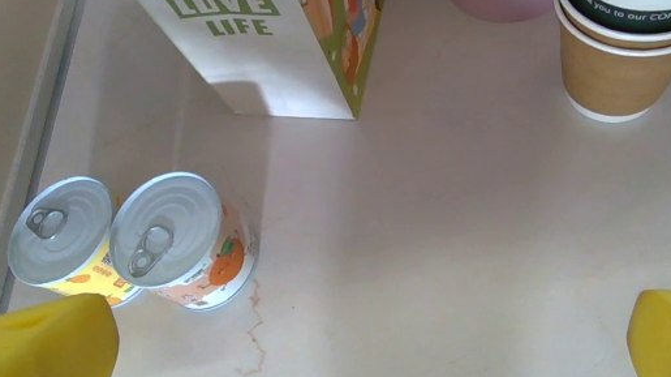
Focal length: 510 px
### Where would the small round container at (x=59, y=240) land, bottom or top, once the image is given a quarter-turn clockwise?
top

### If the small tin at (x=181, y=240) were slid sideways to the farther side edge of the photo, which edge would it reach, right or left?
right

